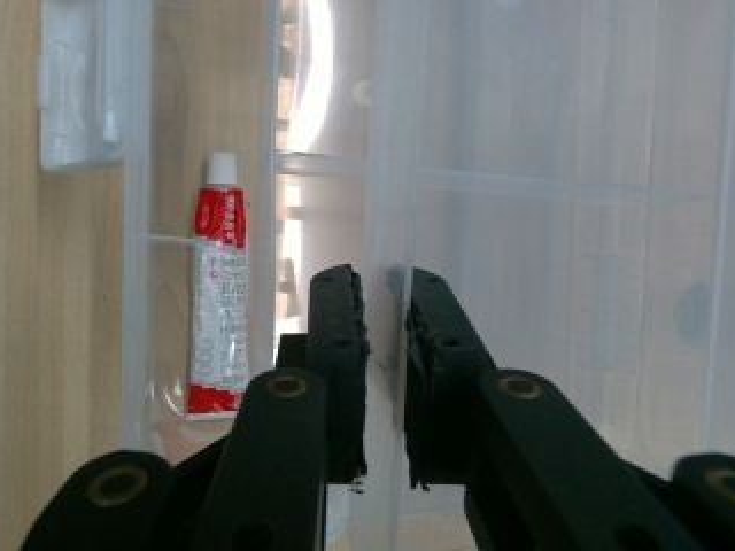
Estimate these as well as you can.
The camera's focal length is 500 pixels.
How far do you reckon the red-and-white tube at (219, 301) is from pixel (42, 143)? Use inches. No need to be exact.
The distance is about 4 in.
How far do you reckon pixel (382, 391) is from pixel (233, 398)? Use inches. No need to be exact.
The distance is about 7 in.
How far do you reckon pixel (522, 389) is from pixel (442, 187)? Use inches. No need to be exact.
The distance is about 5 in.
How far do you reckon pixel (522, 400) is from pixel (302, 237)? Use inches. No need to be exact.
The distance is about 8 in.
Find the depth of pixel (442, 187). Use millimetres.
About 184 mm from the camera.
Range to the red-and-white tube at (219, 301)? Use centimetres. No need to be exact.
Depth: 24 cm.
